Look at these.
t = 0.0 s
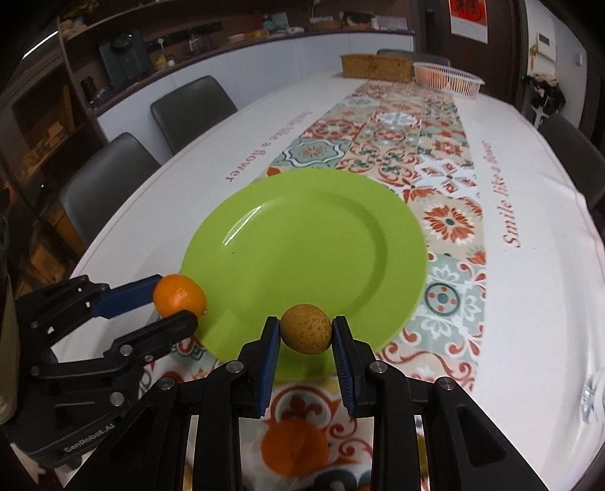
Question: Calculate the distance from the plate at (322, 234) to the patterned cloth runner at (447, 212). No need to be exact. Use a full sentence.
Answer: Going straight from the plate at (322, 234) to the patterned cloth runner at (447, 212) covers 0.14 meters.

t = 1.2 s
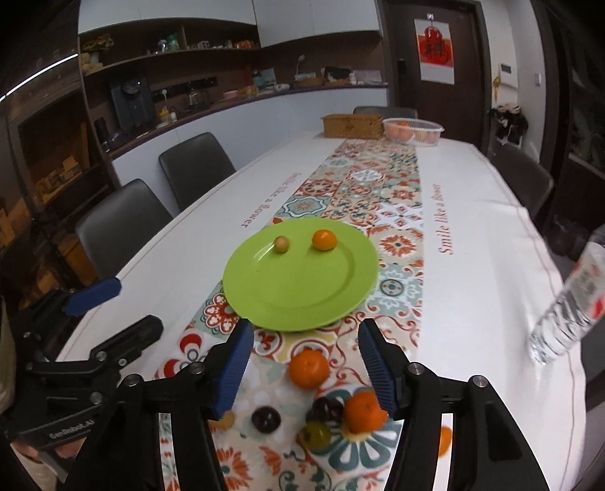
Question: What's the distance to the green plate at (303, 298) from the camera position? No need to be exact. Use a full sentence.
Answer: The camera sees the green plate at (303, 298) at a depth of 0.29 meters.

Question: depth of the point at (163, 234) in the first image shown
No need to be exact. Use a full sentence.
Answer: Looking through the camera, the point at (163, 234) in the first image shown is about 0.27 meters away.

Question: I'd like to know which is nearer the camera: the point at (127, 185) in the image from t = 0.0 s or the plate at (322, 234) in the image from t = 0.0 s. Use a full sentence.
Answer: Between the point at (127, 185) in the image from t = 0.0 s and the plate at (322, 234) in the image from t = 0.0 s, the one more in the foreground is the plate at (322, 234) in the image from t = 0.0 s.

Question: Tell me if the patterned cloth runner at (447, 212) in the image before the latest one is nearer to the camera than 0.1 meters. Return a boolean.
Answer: False

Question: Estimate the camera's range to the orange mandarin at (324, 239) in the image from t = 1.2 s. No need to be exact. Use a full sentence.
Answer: The orange mandarin at (324, 239) in the image from t = 1.2 s appears at a camera distance of 0.35 meters.

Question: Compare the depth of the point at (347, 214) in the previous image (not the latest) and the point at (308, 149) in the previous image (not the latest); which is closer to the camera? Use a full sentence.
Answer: Weighing the point at (347, 214) in the previous image (not the latest) against the point at (308, 149) in the previous image (not the latest) for camera distance, the nearer is the point at (347, 214) in the previous image (not the latest).

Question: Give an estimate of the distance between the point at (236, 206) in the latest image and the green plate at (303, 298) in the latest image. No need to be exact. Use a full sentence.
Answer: Between the point at (236, 206) in the latest image and the green plate at (303, 298) in the latest image, the distance is 0.34 meters.

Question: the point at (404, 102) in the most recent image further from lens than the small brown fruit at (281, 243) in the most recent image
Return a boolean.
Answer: True

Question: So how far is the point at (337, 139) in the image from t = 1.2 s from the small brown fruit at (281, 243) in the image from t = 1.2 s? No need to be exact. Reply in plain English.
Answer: Straight-line distance, the point at (337, 139) in the image from t = 1.2 s to the small brown fruit at (281, 243) in the image from t = 1.2 s: 0.77 meters.

